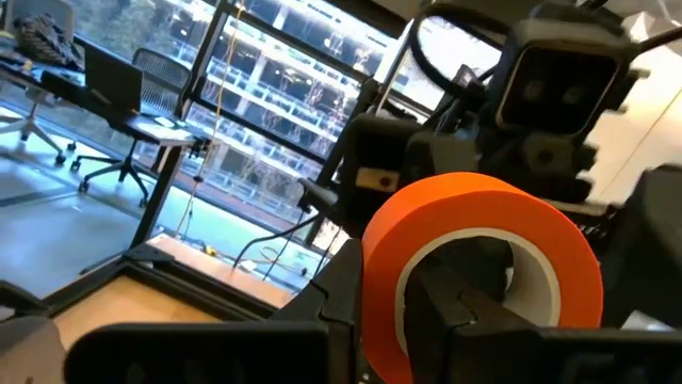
1. Tell me the distance from the viewpoint to the spot at pixel 461,140. (in cm) Digits only.
16
2. Tell me the distance between the camera and the spot at pixel 633,150. (in cm) Digits only.
279
3. Which one's nearer, the spot at pixel 214,56 or the spot at pixel 406,195?
spot at pixel 406,195
4. Distance of the spot at pixel 18,33 from the lens (cm)? Digits only.
197
5. What's the distance to the spot at pixel 37,235 from the camera position (cm)? Digits only.
179
6. please estimate depth for the spot at pixel 343,366
(in cm) Digits only.
5
7. How long would a straight line from the spot at pixel 343,366 to the spot at pixel 214,56 be (cm)? Digits only.
362
